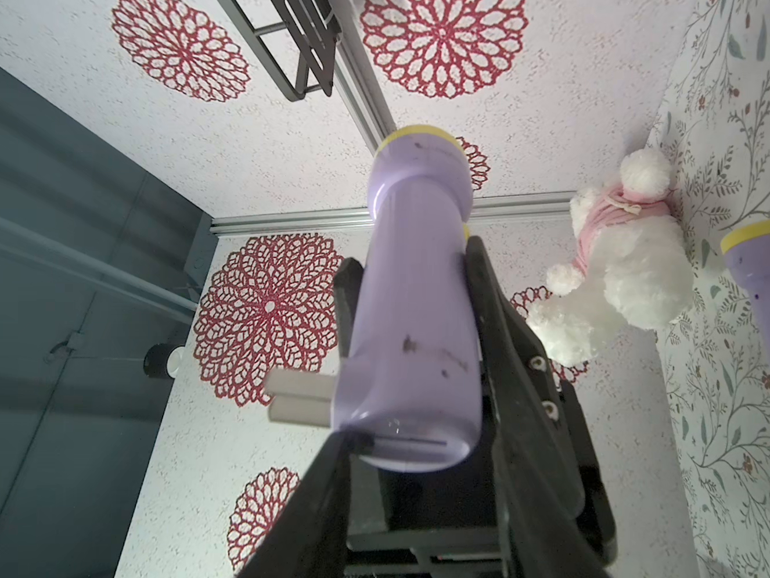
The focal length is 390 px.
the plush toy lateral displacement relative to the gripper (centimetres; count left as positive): -18.7
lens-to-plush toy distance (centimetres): 36.1
